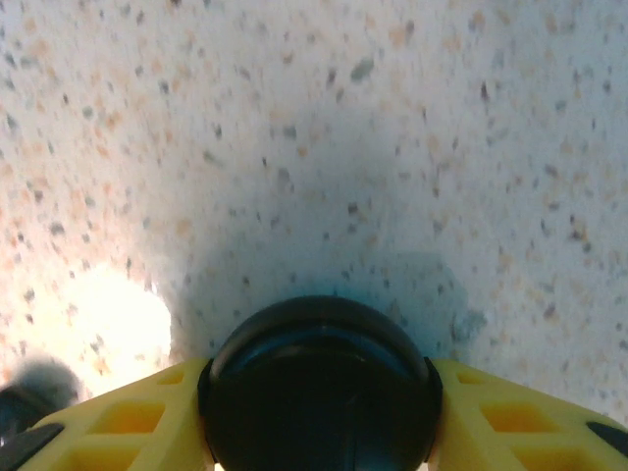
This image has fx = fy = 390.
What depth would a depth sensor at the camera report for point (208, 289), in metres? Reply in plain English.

From the viewpoint of this photo, point (208, 289) is 0.091 m away.

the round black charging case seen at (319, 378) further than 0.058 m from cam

yes

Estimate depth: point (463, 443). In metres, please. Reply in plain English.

The z-distance from the camera to point (463, 443) is 0.062 m.

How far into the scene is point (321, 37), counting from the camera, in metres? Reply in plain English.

The distance from the camera to point (321, 37) comes out to 0.080 m.

